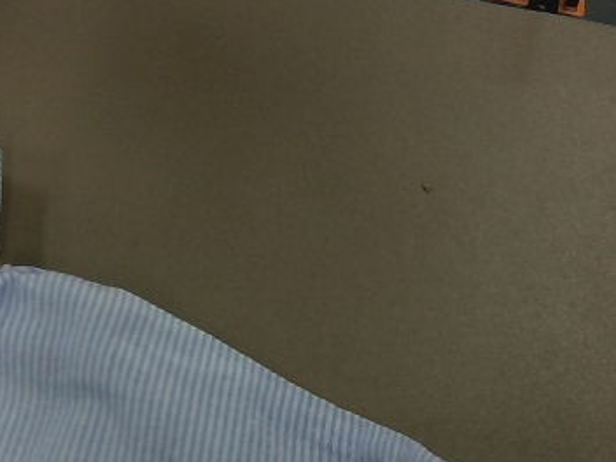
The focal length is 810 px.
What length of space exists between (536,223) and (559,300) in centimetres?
2.6

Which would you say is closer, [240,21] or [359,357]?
[359,357]

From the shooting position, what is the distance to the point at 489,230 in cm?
25.6

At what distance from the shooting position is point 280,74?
282mm

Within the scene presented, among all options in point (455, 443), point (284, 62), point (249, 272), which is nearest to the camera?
point (455, 443)

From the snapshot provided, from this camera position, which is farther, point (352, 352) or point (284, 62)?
point (284, 62)

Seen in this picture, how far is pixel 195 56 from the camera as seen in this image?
0.28 metres

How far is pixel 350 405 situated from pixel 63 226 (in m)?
0.11

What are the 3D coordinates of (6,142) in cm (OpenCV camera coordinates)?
(-10.0, -2.9, 27.1)

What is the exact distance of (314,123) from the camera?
0.27 meters

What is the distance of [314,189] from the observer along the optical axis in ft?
0.86

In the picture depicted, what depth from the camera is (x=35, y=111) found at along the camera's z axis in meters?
0.28

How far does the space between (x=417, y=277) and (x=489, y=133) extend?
58mm

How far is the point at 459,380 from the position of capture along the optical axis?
0.23 meters

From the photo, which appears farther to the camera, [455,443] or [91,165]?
[91,165]

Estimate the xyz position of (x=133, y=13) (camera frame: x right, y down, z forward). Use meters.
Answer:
(-0.062, -0.078, 0.293)

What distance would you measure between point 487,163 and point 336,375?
87 mm

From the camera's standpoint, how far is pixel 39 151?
10.59 inches

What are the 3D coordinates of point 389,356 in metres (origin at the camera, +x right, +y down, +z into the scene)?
(0.024, 0.037, 0.238)

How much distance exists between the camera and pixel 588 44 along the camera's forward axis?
28.7 cm

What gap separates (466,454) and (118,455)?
0.10 metres

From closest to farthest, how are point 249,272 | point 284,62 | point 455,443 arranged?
point 455,443 < point 249,272 < point 284,62

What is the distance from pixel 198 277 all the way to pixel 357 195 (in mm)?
57
